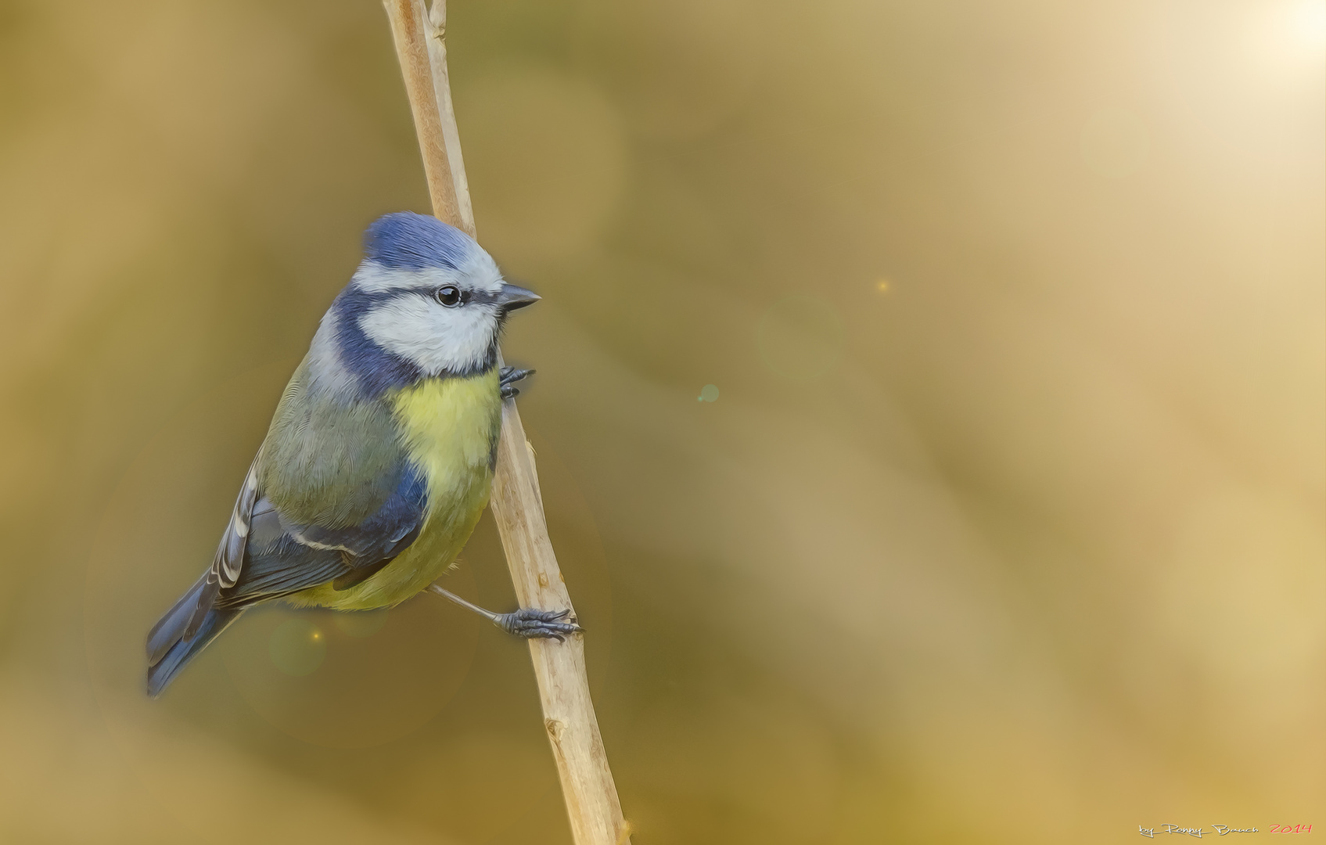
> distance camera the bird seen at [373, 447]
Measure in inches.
6.4 inches.
